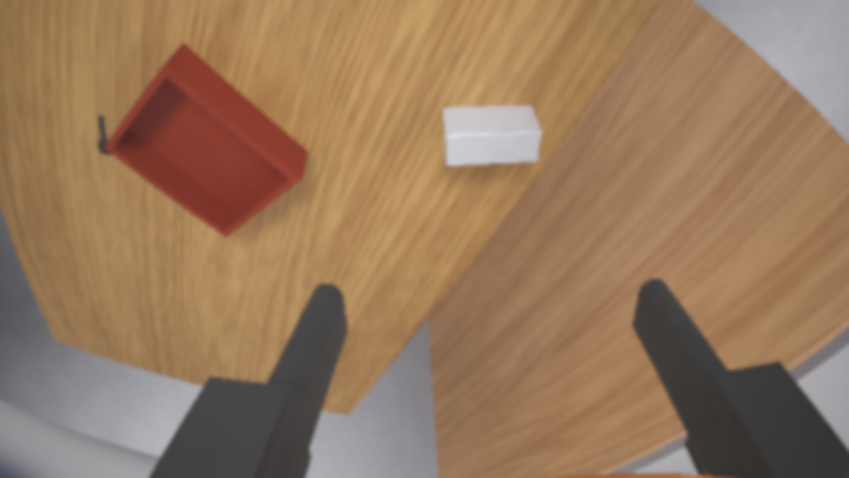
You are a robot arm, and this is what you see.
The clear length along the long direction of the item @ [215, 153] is 13.9 centimetres.
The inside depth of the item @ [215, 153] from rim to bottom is 3.2 centimetres.
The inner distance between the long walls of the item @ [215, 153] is 10.6 centimetres.
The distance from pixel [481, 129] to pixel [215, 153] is 24.9 centimetres.
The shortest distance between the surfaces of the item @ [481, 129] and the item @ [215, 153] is 12.7 centimetres.
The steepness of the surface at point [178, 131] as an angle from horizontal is 0 deg.
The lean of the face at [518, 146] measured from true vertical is 89 deg.
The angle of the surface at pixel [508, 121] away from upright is 2 deg.
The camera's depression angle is 42 deg.
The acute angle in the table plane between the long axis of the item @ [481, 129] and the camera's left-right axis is 2 deg.
